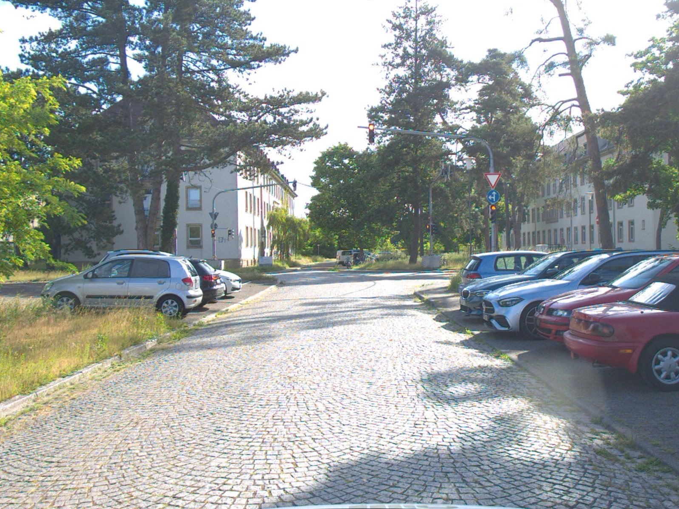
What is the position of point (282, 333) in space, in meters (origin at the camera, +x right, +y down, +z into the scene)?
(-1.09, 1.46, 13.31)

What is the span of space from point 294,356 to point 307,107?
30.4m

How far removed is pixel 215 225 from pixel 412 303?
126ft

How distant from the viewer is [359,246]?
2926 inches

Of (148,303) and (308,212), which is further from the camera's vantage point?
(308,212)

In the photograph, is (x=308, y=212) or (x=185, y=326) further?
(x=308, y=212)

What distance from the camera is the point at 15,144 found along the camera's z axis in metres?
14.6

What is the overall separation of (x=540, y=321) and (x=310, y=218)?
6476 cm

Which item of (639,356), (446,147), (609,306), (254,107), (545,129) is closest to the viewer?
(639,356)

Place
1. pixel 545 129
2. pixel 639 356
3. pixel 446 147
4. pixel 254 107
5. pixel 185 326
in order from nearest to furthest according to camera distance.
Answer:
pixel 639 356 < pixel 185 326 < pixel 545 129 < pixel 254 107 < pixel 446 147

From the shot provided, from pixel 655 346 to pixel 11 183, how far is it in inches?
559

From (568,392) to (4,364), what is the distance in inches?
269

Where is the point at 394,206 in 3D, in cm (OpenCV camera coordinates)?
(472, -397, 5883)

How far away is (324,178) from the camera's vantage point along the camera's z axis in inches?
2981

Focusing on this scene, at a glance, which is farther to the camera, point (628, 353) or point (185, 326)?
point (185, 326)

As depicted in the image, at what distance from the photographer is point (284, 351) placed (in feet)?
34.9

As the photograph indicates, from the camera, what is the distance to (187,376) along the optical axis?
8922mm

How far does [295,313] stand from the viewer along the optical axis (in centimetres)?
1788

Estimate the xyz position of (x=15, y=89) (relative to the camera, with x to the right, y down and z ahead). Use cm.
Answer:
(-818, -397, 1762)

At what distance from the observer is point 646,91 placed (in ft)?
62.3

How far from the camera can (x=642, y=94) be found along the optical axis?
1872cm

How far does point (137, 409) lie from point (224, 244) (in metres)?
59.4

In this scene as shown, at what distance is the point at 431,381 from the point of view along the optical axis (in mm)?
8228
